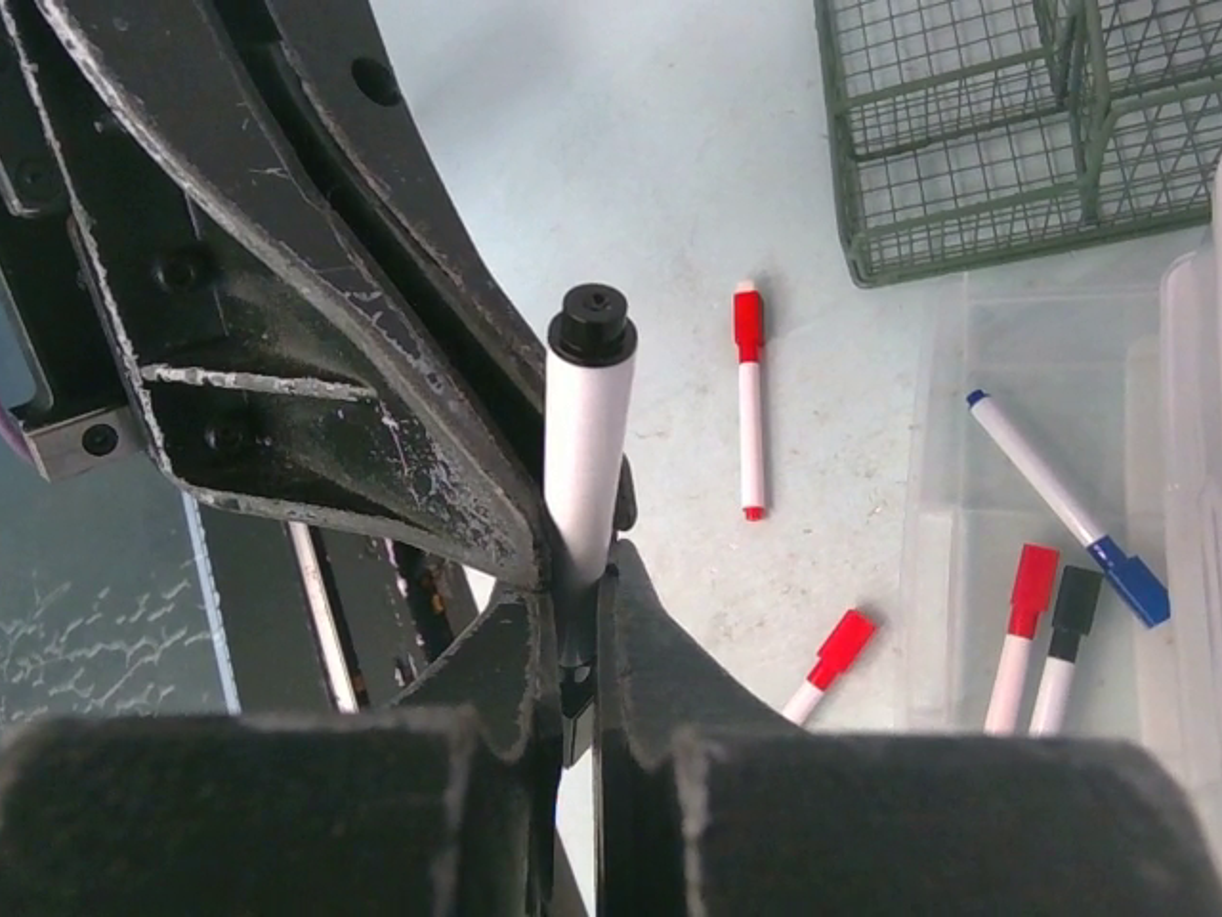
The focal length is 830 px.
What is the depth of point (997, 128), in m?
0.362
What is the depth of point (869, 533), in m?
0.343
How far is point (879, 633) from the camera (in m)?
0.332
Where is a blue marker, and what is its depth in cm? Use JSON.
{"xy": [1137, 583], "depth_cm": 28.2}
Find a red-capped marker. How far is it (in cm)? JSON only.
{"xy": [747, 300], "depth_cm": 37.8}
